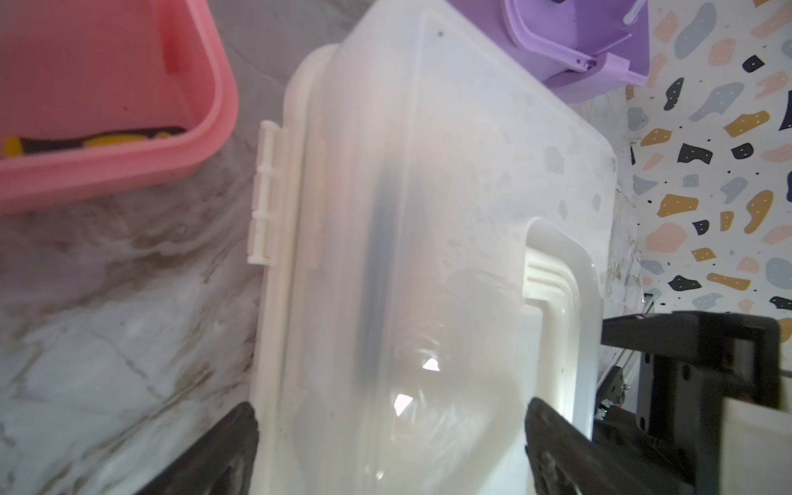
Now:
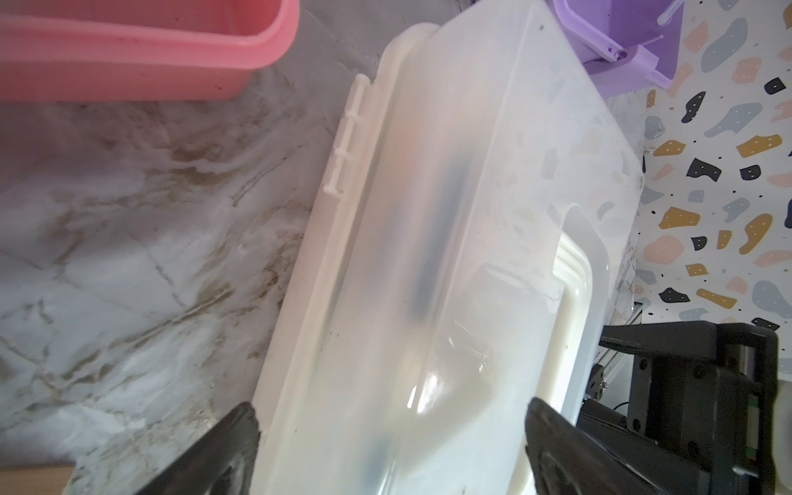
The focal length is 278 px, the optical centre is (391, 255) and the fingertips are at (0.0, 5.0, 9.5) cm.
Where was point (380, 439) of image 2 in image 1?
out of view
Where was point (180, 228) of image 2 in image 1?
[149, 317]
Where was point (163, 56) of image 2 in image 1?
[92, 174]
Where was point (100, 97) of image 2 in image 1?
[50, 202]
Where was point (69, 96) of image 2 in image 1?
[14, 210]
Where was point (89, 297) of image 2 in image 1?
[56, 408]
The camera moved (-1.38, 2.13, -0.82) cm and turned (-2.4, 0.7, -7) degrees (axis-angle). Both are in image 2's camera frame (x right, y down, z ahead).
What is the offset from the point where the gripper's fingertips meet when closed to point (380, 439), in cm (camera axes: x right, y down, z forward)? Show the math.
In image 1: out of view, so can't triangulate
Estimated depth ≈ 9.3 cm
Right of the camera ≈ -0.4 cm
Down from the camera ≈ 5.8 cm
From the fingertips = (right, down, depth) - fingertips = (-0.4, 5.8, 9.3) - (0.0, 5.0, 9.5) = (-0.4, 0.8, -0.2) cm
If I closed now, would that point be between the fingertips? yes
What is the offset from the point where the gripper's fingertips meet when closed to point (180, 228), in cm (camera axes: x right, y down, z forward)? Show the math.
In image 1: (149, 317)
Lens distortion: small, but non-square pixels can throw off triangulation
Estimated depth ≈ 14.6 cm
Right of the camera = (x - centre x) · depth / focal length = (180 - 391) · 14.6 / 278 = -11.1 cm
Down from the camera = (y - centre y) · depth / focal length = (228 - 255) · 14.6 / 278 = -1.4 cm
From the fingertips = (right, down, depth) - fingertips = (-11.1, -1.4, 14.6) - (0.0, 5.0, 9.5) = (-11.1, -6.4, 5.1) cm
If I closed now, would that point be between the fingertips? no
